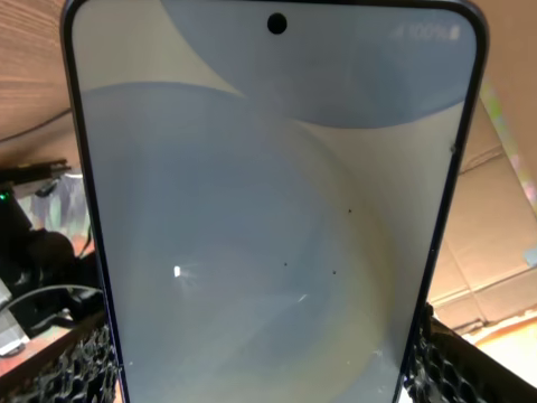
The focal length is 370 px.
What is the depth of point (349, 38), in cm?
6.2
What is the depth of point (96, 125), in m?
0.069
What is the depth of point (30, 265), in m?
0.456
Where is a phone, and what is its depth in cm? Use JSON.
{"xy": [273, 112], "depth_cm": 6.8}
